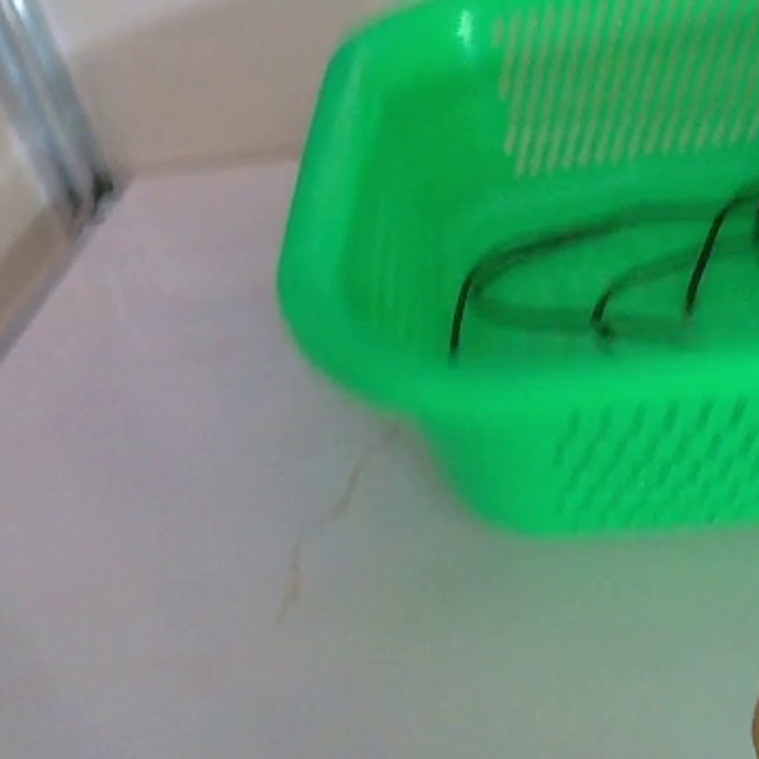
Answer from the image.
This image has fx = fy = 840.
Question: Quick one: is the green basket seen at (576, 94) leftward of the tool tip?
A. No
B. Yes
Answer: A. No

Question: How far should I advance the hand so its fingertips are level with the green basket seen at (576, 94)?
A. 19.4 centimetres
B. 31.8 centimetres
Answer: B. 31.8 centimetres

